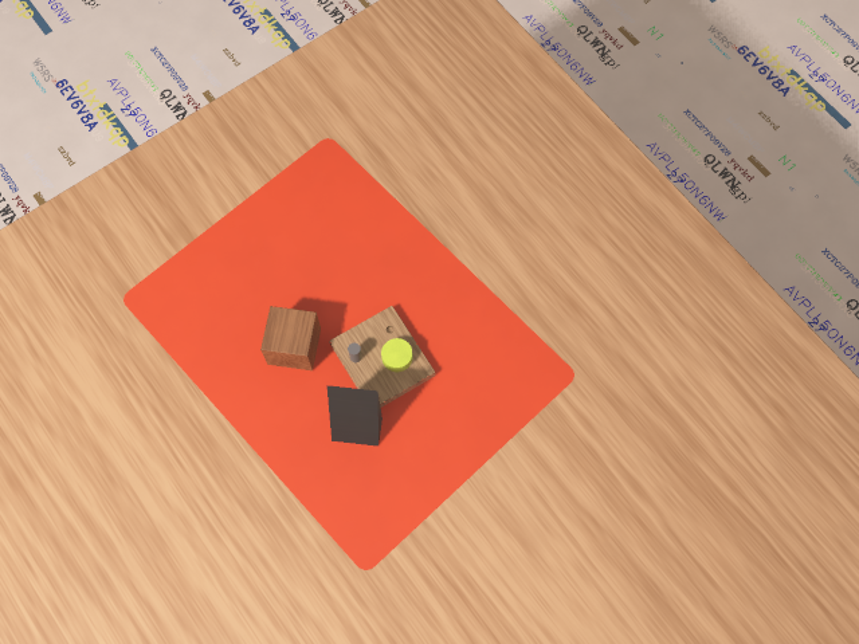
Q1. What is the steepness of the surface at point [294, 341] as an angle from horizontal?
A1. About 0 degrees

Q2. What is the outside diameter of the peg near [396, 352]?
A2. About 2.8 centimeters

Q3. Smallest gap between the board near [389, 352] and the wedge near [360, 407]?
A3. About 0.5 centimeters

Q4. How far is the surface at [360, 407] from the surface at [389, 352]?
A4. About 7.4 centimeters

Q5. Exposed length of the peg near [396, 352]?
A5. About 1.3 centimeters

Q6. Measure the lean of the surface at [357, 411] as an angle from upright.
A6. About 17 degrees

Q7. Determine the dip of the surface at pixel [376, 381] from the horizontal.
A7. About 0 degrees

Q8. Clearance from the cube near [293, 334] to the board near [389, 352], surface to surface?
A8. About 1.1 centimeters

